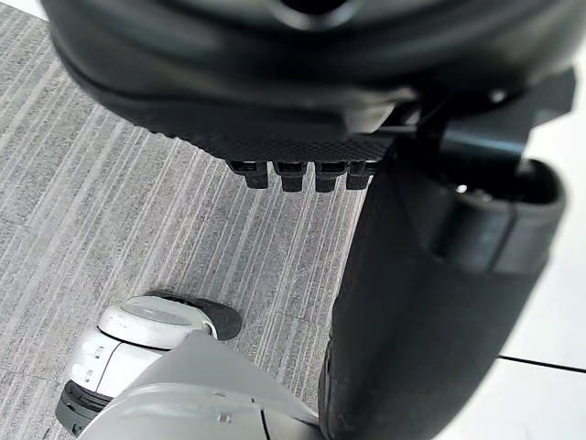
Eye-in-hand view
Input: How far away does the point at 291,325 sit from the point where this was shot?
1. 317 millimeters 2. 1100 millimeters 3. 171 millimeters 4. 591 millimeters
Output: 4. 591 millimeters
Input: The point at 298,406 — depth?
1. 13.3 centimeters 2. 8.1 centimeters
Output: 1. 13.3 centimeters
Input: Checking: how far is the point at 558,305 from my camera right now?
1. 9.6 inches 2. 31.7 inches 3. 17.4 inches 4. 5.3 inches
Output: 1. 9.6 inches
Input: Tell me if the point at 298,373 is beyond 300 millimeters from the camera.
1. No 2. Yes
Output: 2. Yes
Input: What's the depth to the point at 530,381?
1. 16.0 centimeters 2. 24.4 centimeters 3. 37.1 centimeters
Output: 2. 24.4 centimeters
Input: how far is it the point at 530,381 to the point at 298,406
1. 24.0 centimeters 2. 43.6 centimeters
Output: 1. 24.0 centimeters
